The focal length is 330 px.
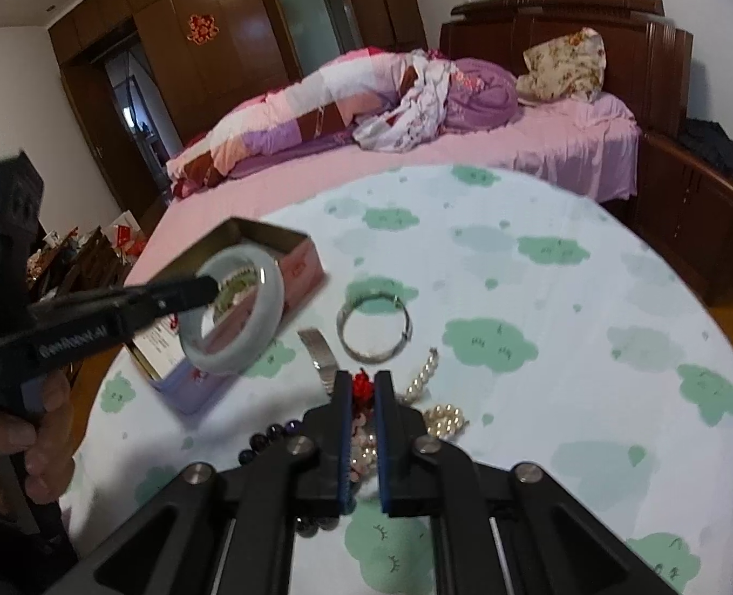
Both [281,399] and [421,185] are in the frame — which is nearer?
[281,399]

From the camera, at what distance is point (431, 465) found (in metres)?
0.073

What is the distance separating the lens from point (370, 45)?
97.11 inches

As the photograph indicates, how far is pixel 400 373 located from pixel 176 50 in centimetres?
340.9

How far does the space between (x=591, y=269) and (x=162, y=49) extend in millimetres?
3500

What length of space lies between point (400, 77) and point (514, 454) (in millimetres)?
1195

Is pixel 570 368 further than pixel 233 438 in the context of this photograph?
No

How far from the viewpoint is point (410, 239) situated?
0.333 m

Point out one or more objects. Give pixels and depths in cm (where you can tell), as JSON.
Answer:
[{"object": "red-tasselled pearl strand", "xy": [361, 388]}, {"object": "round table", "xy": [557, 307], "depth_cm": 22.6}]

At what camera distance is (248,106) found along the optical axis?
1.122 metres

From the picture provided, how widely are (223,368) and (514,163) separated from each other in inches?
36.31

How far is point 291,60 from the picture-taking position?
232.5 centimetres

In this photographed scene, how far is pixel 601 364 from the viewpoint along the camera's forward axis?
18.0 cm

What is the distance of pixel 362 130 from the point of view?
1023mm

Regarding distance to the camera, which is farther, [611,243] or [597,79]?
[597,79]

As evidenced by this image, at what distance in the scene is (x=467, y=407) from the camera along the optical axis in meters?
0.194

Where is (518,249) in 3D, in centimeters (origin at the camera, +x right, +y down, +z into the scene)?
(14.1, -4.4, 28.1)

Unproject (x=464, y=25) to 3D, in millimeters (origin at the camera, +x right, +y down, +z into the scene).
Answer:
(725, -1960, 1709)
